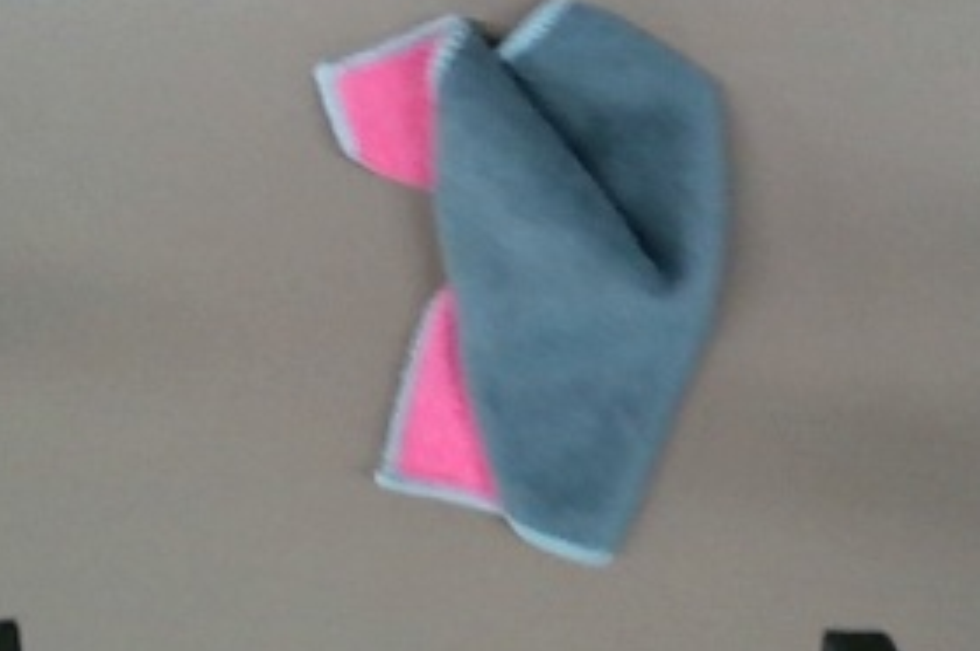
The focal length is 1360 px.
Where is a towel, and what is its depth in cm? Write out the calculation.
Location: (565, 145)
Edges: (510, 37), (592, 562)
Apparent size = √((592 - 510)² + (562 - 37)²) = 531 px
True size ≈ 20.1 cm
Depth = focal length · true size / apparent size = 1360 · 20.1 / 531 = 51.5 cm
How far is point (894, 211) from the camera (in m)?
0.49
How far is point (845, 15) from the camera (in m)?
0.48
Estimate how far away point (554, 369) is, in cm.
49.2
